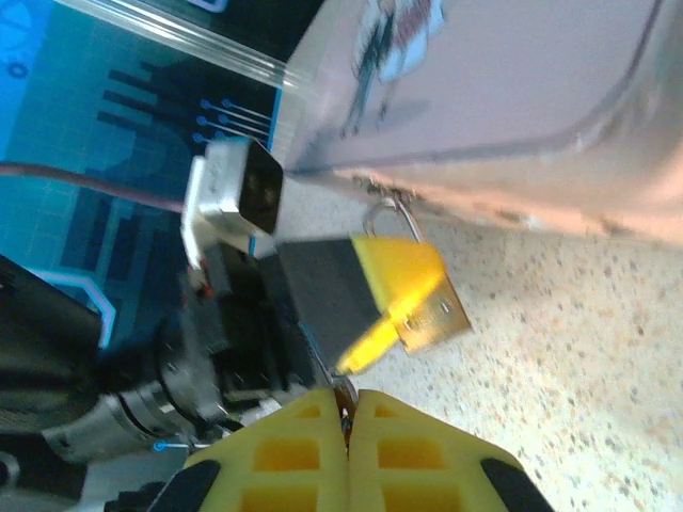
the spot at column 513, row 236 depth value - 0.221 m
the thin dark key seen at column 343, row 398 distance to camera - 0.086 m
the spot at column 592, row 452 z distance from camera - 0.162 m
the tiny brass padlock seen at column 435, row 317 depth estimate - 0.173 m
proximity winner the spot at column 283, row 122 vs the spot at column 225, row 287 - the spot at column 225, row 287
